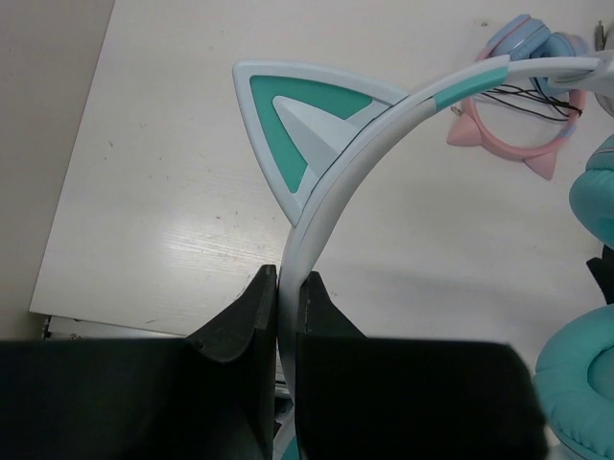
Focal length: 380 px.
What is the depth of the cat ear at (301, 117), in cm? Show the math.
Physical size: about 4.2 cm
Opposite edges: (238, 63), (341, 151)
Size in pixels = sqrt((341 - 238)^2 + (151 - 63)^2) = 135 px
Depth = focal length * physical size / size in pixels = 380 * 4.2 / 135 = 11.8 cm
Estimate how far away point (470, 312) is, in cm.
52.8
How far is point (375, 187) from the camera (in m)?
0.55
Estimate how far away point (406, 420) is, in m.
0.03
